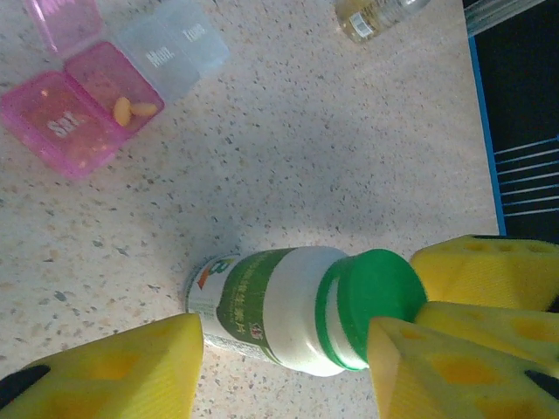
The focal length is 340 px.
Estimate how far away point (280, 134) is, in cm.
24.6
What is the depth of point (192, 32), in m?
0.182
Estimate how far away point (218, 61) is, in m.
0.192
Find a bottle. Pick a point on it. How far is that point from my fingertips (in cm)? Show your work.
Where the fingertips would meet: at (284, 333), depth ≈ 9.3 cm
Bottle: at (295, 309), depth ≈ 11.7 cm
Forward = object depth − fingertip depth = 11.7 − 9.3 = 2.4 cm
Right of the fingertips ≈ 0.4 cm
Down from the fingertips ≈ 0.0 cm
Total distance = √(forward² + right² + down²) = √(2.4² + 0.4² + 0.0²) = 2.4 cm
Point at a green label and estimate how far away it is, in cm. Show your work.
Location: (239, 310)
Opposite edges: (241, 340), (261, 252)
Apparent size = √((261 − 241)² + (340 − 252)²) = 90 px
Physical size ≈ 3.8 cm
Distance from the camera = focal length × physical size ÷ apparent size = 340 × 3.8 ÷ 90 = 14.4 cm
